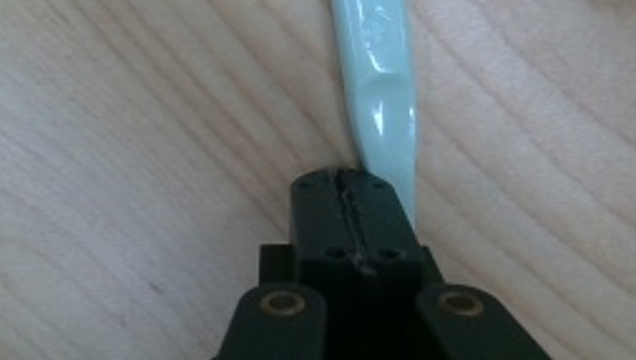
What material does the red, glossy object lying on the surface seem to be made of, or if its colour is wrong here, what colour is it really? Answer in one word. Turquoise
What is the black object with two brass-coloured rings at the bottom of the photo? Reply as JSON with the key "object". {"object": "gripper"}
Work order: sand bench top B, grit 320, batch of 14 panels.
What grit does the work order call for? 320 grit
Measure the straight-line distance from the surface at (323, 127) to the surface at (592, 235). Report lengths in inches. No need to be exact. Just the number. 2
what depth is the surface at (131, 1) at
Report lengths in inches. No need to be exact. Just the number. 4
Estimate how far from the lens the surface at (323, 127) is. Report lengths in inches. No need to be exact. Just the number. 4
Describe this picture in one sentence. A black gripper with its jaws closed is next to a glossy pale blue-green plastic object, perhaps a handle, on a light wood-grain surface.
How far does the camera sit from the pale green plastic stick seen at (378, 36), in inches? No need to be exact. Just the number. 4
